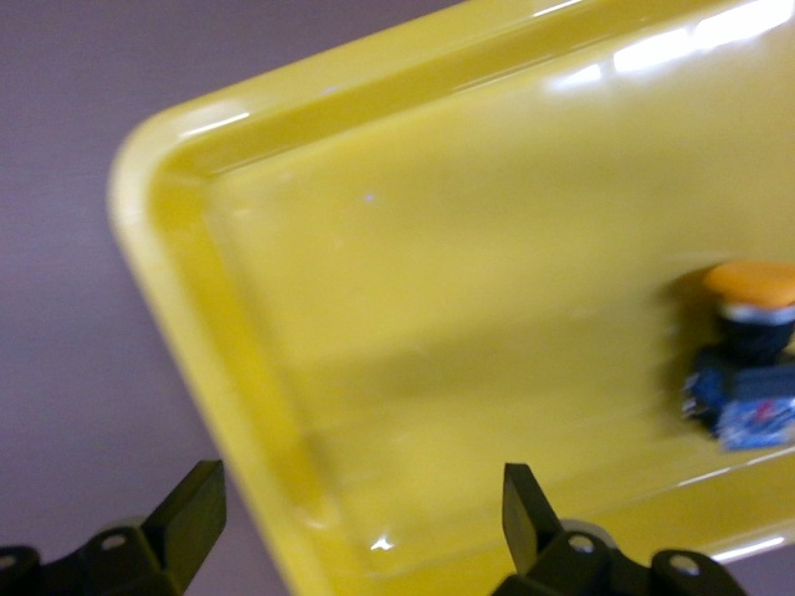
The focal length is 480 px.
Would you disagree or agree that, from the camera's view, the orange-yellow cap at (763, 284) is not on the gripper's right?

Disagree.

Which side of the orange-yellow cap at (763, 284) would you tap to send it away from the middle of the picture, right or left?

Left.

